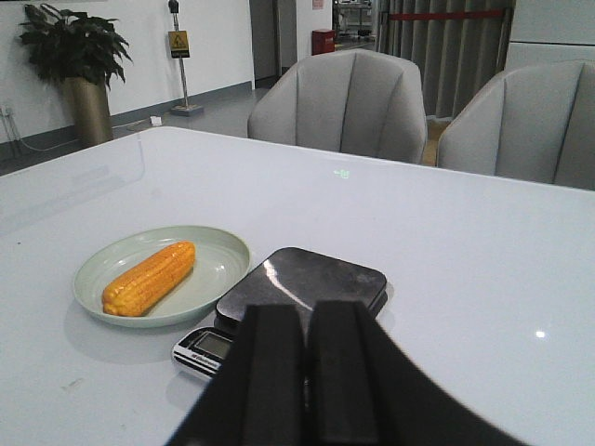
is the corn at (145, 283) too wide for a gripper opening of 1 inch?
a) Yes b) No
a)
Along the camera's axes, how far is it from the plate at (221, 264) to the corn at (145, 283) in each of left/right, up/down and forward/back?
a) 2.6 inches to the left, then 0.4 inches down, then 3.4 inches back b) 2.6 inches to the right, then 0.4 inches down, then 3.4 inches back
a)
